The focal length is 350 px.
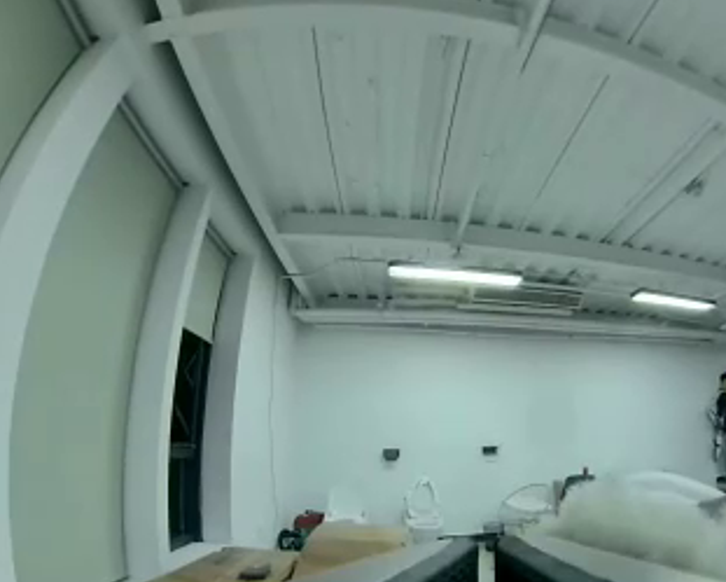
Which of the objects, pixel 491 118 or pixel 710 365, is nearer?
pixel 491 118

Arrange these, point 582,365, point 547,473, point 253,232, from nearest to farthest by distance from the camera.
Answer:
point 253,232
point 547,473
point 582,365

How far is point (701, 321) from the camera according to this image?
10.916 ft

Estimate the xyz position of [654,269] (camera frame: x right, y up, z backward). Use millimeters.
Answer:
(2527, 309, -2454)

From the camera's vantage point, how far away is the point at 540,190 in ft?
7.482

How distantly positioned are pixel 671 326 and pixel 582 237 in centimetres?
232.2

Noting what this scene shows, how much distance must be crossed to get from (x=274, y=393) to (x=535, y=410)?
2.795 meters

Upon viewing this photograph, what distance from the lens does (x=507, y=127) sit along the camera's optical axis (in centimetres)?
189.2

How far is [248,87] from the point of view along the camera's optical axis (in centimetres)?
188.4

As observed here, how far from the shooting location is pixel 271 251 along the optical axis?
3256 mm

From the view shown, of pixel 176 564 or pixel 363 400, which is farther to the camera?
pixel 363 400

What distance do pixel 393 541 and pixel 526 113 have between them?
241.2cm

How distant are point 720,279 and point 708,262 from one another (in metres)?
0.212

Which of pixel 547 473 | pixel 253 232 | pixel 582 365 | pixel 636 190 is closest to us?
pixel 636 190

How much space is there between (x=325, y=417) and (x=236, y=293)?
1.694m

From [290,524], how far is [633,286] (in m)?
4.426

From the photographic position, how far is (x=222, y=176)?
2.269 meters

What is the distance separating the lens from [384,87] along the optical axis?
5.956 ft

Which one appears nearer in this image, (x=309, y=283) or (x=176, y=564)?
(x=176, y=564)

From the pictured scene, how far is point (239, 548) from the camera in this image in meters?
1.674

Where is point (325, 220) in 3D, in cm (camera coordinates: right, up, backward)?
(-28.9, 53.3, -281.6)

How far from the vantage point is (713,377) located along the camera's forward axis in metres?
3.299

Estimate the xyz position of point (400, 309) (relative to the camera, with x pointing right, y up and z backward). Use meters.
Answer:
(0.382, -0.190, -3.724)
